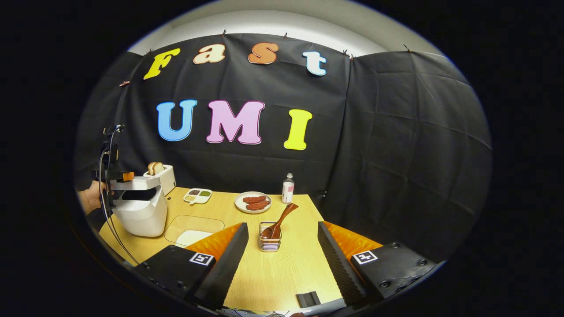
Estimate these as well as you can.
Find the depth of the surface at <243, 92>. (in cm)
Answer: Around 76.3 centimetres.
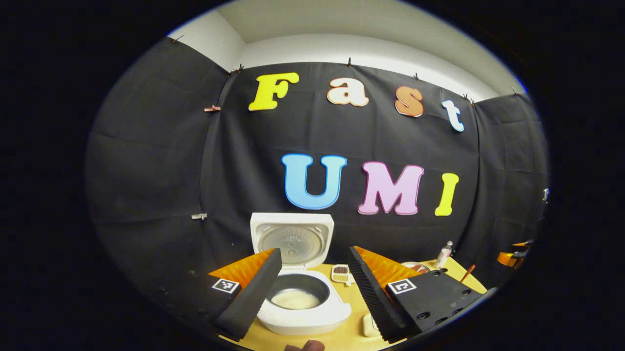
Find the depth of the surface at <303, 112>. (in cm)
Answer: Around 77.2 centimetres.
